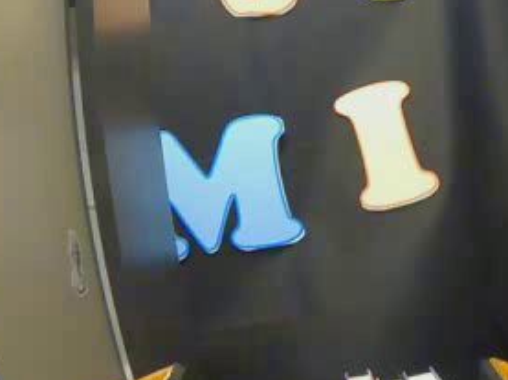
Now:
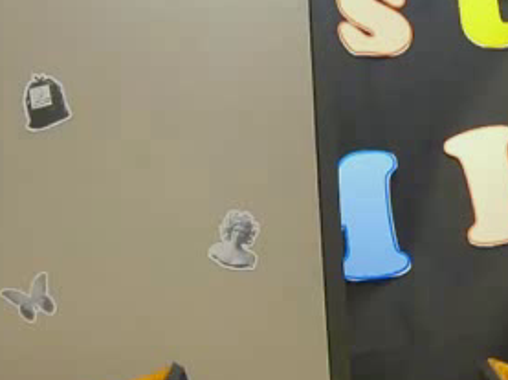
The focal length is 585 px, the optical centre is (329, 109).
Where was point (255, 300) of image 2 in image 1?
out of view
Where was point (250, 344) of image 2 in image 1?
out of view
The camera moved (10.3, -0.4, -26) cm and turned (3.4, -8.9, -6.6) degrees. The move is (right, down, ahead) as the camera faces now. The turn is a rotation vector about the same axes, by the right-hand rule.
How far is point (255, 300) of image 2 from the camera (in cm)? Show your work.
In image 1: out of view, so can't triangulate
Depth by eye ≈ 47.7 cm
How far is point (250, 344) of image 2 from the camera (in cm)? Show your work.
In image 1: out of view, so can't triangulate
Depth by eye ≈ 46.9 cm
